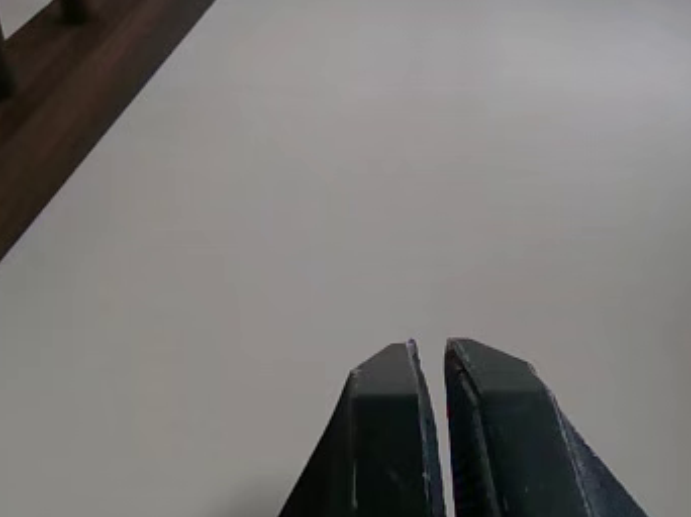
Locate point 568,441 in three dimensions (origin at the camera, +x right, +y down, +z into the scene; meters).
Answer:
(0.021, 0.017, 0.073)

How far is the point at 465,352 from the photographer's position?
91 millimetres

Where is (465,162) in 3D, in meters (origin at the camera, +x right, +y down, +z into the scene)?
(0.029, -0.023, 0.192)

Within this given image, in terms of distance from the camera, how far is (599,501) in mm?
67

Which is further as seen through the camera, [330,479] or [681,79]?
[681,79]

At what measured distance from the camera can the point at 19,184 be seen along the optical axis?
6.57 inches

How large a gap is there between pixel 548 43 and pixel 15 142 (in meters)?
0.154

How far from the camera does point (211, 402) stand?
0.137 m

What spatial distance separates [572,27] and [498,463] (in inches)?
8.17

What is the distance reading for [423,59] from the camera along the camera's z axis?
0.231 metres

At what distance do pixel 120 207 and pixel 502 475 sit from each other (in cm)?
13.1

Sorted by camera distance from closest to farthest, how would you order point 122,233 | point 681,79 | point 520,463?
point 520,463, point 122,233, point 681,79

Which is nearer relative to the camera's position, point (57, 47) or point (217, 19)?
point (57, 47)

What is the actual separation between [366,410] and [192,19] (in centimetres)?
19.3

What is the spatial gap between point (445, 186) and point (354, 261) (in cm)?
3.4

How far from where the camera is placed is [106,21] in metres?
0.204

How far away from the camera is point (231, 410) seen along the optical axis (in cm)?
13.6

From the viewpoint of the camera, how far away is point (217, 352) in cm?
14.6

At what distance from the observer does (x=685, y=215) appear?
17.9 centimetres

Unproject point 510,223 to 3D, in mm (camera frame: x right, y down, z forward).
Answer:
(36, -8, 176)

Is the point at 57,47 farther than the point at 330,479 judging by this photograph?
Yes

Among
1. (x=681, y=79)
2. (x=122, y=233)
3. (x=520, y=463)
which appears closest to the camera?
(x=520, y=463)

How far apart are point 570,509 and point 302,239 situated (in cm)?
11.2
